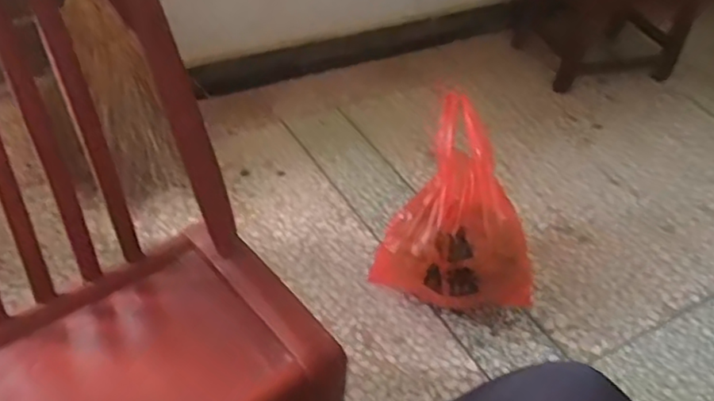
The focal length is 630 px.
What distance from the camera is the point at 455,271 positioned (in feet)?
3.180

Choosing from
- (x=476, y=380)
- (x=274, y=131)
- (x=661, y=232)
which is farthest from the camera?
(x=274, y=131)

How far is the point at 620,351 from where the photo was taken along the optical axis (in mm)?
1041

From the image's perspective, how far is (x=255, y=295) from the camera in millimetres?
680

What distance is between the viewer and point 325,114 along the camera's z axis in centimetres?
144.0

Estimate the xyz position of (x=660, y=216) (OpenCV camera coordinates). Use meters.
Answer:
(0.626, 0.034, 1.290)

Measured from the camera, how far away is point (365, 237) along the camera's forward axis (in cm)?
120.2

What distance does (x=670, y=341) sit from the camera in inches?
42.12

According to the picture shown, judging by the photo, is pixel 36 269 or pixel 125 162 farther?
pixel 125 162

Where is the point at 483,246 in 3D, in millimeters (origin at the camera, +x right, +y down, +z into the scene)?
(199, 73, 982)

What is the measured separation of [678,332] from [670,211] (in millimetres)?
312

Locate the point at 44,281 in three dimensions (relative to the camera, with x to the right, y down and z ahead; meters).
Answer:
(-0.328, 0.085, 0.655)

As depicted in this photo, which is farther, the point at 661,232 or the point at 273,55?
the point at 273,55

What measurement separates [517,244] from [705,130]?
2.483 ft

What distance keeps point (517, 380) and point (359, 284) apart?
25.63 inches

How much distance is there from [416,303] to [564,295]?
10.64 inches

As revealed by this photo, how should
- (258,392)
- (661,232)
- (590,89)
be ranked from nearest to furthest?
(258,392), (661,232), (590,89)

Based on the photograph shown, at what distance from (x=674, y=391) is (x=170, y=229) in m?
0.915

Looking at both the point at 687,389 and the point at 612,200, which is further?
the point at 612,200

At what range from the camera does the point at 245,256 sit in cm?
70.6

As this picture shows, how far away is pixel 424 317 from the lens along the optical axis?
107.6 cm

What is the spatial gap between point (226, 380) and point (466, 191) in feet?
1.672

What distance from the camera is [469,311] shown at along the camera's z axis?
1.088m
